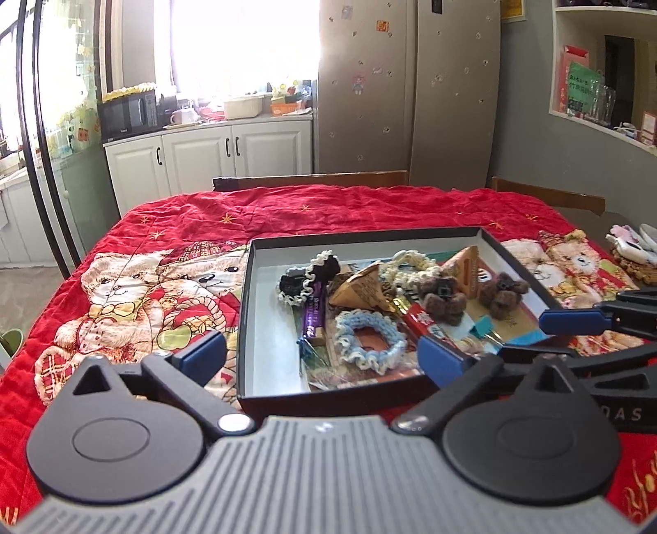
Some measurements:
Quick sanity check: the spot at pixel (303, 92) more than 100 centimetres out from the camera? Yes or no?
Yes.

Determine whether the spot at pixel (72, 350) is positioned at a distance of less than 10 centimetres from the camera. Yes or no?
No.

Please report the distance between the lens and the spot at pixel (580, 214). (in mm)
The camera is 614 millimetres from the spot at pixel (580, 214).

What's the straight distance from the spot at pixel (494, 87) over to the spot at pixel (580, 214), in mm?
About 965 millimetres apart.

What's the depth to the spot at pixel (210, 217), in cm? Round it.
It's 50 centimetres away.

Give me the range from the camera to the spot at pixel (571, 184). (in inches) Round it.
37 inches.

